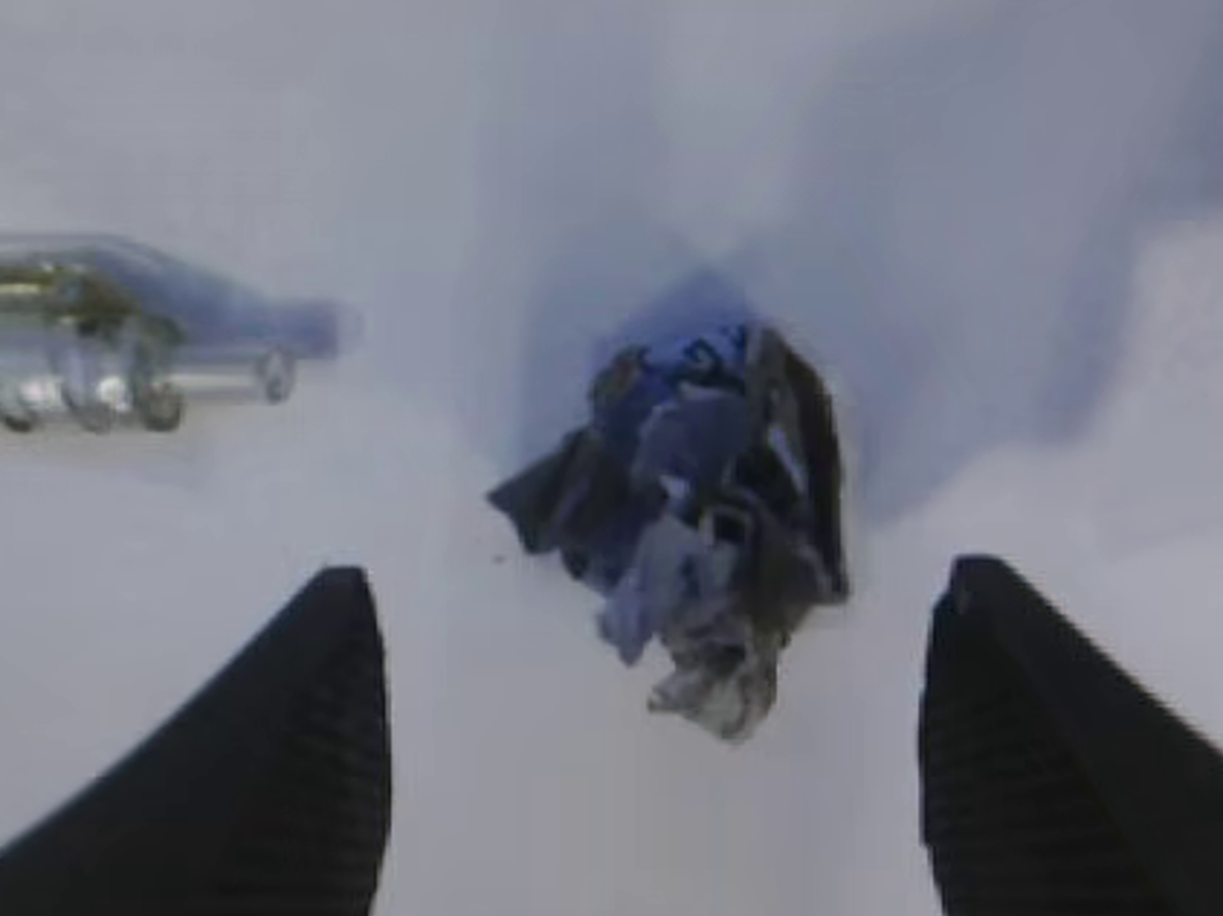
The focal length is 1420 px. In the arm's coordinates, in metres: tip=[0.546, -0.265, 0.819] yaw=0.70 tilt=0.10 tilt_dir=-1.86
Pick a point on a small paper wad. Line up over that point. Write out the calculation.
Small paper wad: at (688, 517)
Spot straight below the gripper: (643, 603)
Error right in the image ≈ 0.004 m
Error up in the image ≈ 0.007 m
Image right, in the arm's axes = (cos(yaw), sin(yaw)) = (cos(0.70), sin(0.70)) = (0.765, 0.644)
Image up, in the arm's axes = (-sin(yaw), cos(yaw)) = (-0.644, 0.765)
Move = error right × image right + error up × image up = 0.004 × (0.765, 0.644) + 0.007 × (-0.644, 0.765) = (-0.001, 0.008) m
New position = tip + move = (0.546, -0.265) + (-0.001, 0.008) = (0.545, -0.257) m
Length of the move = √((-0.001)² + 0.008²) = 0.008 m
Already lined up (within 0.02 m)? 0.008 < 0.02, so yes
